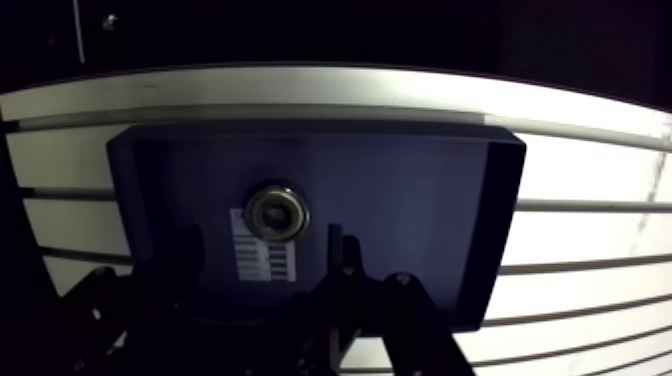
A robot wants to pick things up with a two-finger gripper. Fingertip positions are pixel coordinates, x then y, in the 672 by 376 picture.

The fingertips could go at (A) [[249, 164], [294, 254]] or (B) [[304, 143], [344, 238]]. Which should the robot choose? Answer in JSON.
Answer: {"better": "A", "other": "misses"}

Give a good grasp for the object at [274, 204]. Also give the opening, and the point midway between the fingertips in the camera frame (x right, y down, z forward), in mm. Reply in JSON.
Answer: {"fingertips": [[229, 196], [328, 222]], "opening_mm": 56, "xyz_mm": [-29, 6, 207]}

